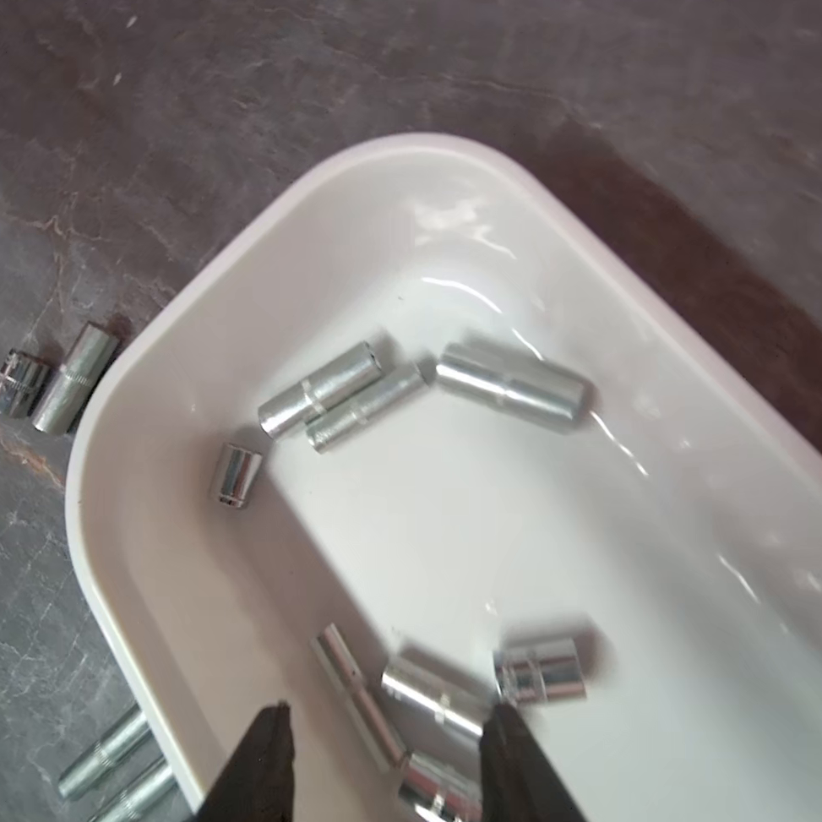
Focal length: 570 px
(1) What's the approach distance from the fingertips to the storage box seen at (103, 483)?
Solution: About 0.092m.
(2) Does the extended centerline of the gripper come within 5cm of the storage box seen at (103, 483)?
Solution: No.
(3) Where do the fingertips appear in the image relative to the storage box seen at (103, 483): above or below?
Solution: Below.
